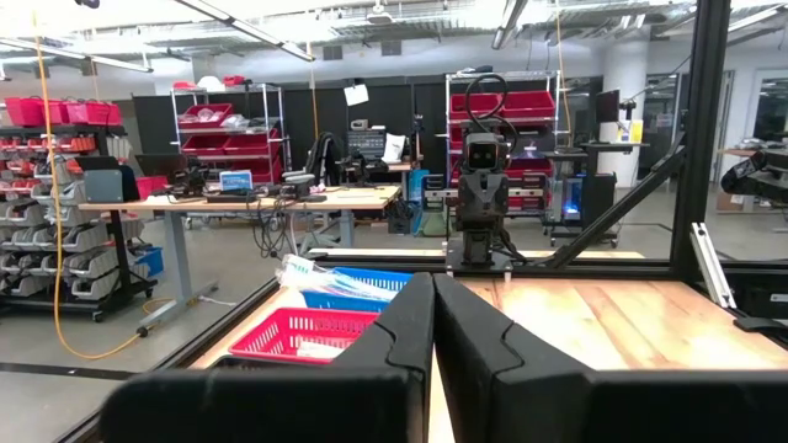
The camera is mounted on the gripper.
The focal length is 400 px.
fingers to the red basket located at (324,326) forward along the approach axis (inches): 12.8
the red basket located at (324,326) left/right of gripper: left
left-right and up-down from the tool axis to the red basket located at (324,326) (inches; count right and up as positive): (-4.0, -9.1)
